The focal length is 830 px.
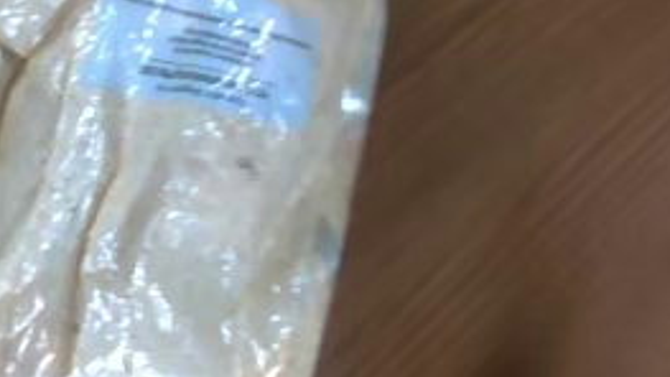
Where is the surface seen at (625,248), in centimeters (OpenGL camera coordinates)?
(14.3, -3.0, -44.2)

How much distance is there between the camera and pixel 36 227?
21.4 centimetres

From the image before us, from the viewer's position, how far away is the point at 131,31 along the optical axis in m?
0.206

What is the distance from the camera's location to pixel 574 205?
403mm

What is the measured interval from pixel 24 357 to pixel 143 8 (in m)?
0.102

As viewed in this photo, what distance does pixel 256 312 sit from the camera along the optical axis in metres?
0.263

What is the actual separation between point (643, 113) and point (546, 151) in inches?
2.70

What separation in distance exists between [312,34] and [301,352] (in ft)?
0.349

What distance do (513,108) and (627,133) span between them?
0.284 feet

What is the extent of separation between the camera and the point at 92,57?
7.98 inches

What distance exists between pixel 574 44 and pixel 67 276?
0.244 metres

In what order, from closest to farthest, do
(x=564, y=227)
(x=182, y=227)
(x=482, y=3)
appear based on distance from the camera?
(x=182, y=227), (x=482, y=3), (x=564, y=227)

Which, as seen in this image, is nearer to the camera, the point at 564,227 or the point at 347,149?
the point at 347,149

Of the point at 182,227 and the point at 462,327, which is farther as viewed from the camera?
the point at 462,327

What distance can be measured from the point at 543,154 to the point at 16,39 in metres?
0.250

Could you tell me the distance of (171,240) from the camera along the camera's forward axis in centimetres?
23.5

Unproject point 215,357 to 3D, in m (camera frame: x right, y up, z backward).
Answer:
(-0.038, -0.053, -0.258)

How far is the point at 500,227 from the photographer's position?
374mm

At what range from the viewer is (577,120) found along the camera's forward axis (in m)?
0.387

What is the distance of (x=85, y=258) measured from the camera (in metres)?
0.222

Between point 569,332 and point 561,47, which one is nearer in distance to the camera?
point 561,47

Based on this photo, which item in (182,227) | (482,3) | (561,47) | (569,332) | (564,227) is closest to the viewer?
(182,227)

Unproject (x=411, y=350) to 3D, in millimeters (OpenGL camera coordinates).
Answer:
(31, -68, -359)
